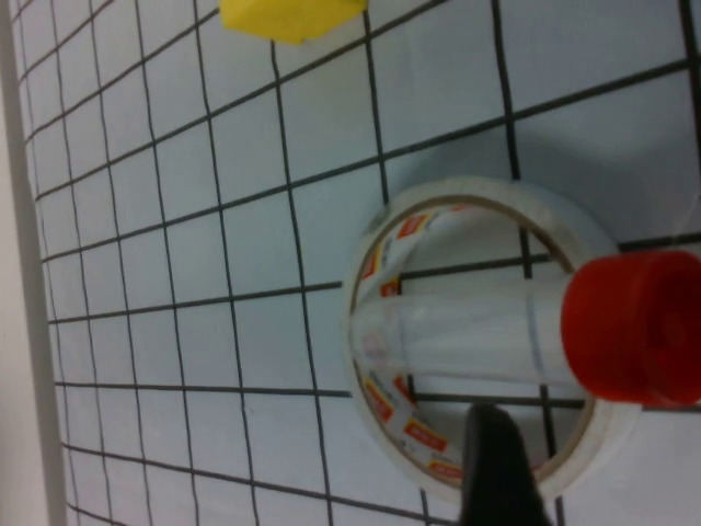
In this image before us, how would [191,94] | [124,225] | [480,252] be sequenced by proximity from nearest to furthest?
[480,252], [191,94], [124,225]

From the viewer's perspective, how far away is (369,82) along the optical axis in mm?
250

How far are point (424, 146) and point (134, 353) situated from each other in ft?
0.784

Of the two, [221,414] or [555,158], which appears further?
[221,414]

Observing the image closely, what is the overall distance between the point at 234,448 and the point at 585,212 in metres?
0.212

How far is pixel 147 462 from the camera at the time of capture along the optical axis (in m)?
0.396

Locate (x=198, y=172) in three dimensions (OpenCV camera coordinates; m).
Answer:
(-0.072, -0.049, 0.333)

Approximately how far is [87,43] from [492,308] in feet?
1.066

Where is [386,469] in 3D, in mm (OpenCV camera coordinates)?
(18, 80, 264)

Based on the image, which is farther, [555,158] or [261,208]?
[261,208]

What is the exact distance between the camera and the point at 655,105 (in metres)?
0.181

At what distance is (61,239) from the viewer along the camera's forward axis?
1.467ft

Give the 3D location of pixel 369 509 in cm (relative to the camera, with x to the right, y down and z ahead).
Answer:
(1.1, 9.8, 27.2)

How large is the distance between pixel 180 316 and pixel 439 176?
0.602 feet

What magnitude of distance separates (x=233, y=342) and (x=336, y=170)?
0.357 ft

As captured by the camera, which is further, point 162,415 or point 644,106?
point 162,415

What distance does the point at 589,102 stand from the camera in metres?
0.194

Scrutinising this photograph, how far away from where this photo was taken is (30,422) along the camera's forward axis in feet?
1.577

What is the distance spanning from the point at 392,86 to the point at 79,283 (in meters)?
0.283

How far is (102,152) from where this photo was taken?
40.2 cm

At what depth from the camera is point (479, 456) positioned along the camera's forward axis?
92 millimetres

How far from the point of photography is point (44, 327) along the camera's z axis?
467mm

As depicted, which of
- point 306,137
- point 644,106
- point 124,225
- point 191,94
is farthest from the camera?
point 124,225
